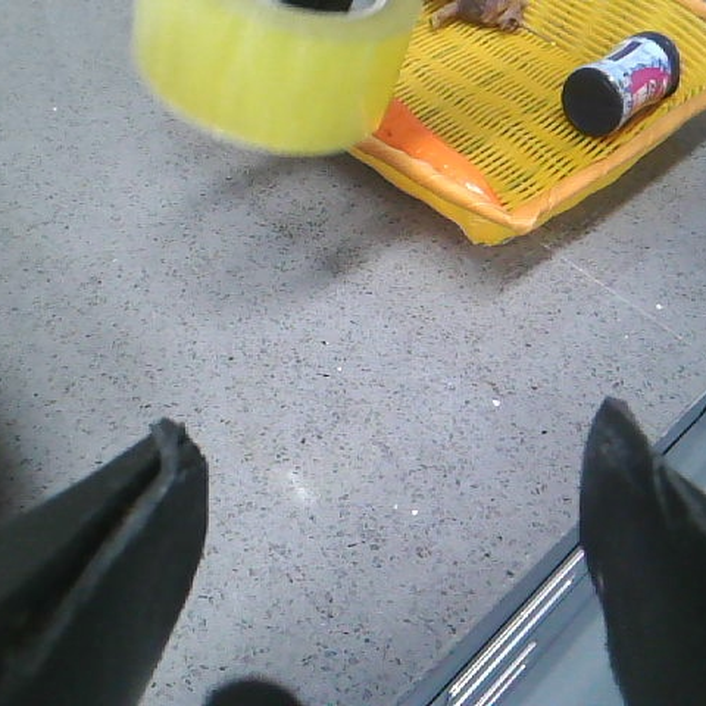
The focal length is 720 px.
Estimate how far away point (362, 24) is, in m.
0.268
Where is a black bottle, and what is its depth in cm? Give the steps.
Location: (619, 84)
Edges: (568, 117), (679, 50)
Size in pixels = sqrt((679 - 568)^2 + (117 - 50)^2) = 130 px
Actual size ≈ 8.7 cm
Distance = focal length * actual size / size in pixels = 720 * 8.7 / 130 = 48.2 cm
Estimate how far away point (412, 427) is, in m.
0.346
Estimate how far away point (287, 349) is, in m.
0.373
